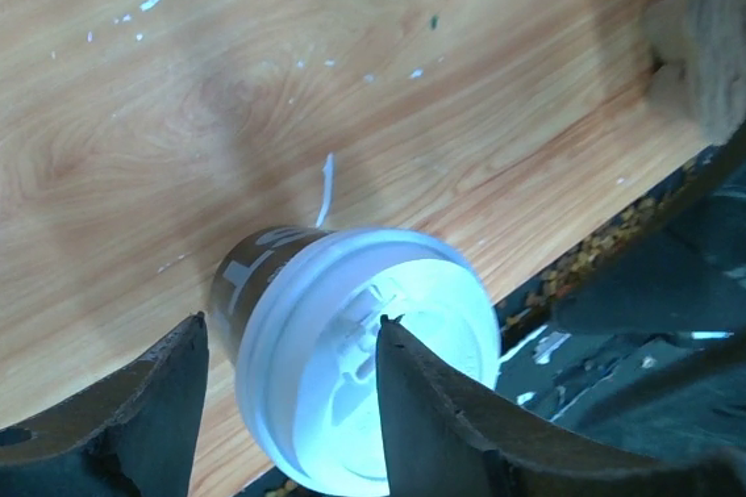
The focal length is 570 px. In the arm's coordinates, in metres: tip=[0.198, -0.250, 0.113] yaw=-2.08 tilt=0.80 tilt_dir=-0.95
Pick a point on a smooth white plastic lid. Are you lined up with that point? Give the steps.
Smooth white plastic lid: pixel (370, 272)
Where the gripper would land if it went straight down: (283, 322)
Offset right in the image ≈ 0.022 m
Offset up in the image ≈ 0.014 m
Image right, in the arm's axes = (cos(yaw), sin(yaw)) = (cos(-2.08), sin(-2.08)) = (-0.487, -0.873)
Image up, in the arm's axes = (-sin(yaw), cos(yaw)) = (0.873, -0.487)
Move = offset right × image right + offset up × image up = 0.022 × (-0.487, -0.873) + 0.014 × (0.873, -0.487) = (0.002, -0.026) m
New position = tip + move = (0.198, -0.250) + (0.002, -0.026) = (0.200, -0.276) m
Distance to move = √(0.002² + (-0.026)²) = 0.026 m
Lined up (within 0.02 m)? 0.026 ≥ 0.02, so no
